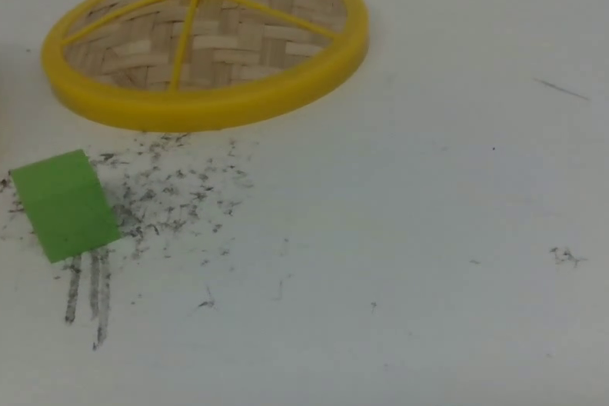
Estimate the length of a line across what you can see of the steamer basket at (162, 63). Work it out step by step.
Actual span: about 20.3 cm
Endpoints: (43, 64), (359, 64)
Span in pixels = 359 - 43 = 316 px
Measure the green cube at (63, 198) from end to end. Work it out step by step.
Actual span: about 4.6 cm
Endpoints: (46, 159), (85, 250)
Span in pixels = sqrt((85 - 46)^2 + (250 - 159)^2) = 99 px
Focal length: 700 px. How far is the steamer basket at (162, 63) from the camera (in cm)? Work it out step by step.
Distance from the camera = focal length * actual span / span in pixels = 700 * 20.3 / 316 = 45.0 cm
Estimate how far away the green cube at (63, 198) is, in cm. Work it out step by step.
Distance from the camera = focal length * actual span / span in pixels = 700 * 4.6 / 99 = 32.5 cm
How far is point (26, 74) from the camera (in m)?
0.478
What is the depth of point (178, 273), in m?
0.321
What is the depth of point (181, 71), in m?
0.415
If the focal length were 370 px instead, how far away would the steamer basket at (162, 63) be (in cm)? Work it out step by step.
Distance from the camera = focal length * actual span / span in pixels = 370 * 20.3 / 316 = 23.8 cm
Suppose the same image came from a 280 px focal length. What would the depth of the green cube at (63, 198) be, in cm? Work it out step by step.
Distance from the camera = focal length * actual span / span in pixels = 280 * 4.6 / 99 = 13.0 cm
